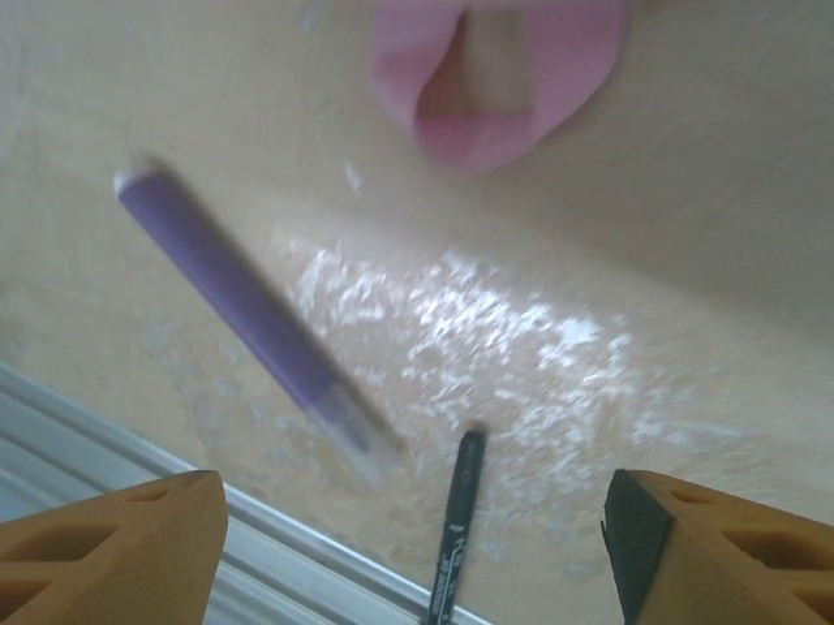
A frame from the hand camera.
Input: Suppose the black pen located at [455, 534] gets packed so it sits right over the purple pen located at [241, 314]. In the photo, does the black pen located at [455, 534] move left or right?
Output: left
Input: Told to pick the object farther left in the photo, which should the robot choose: the black pen located at [455, 534] or the purple pen located at [241, 314]?
Output: the purple pen
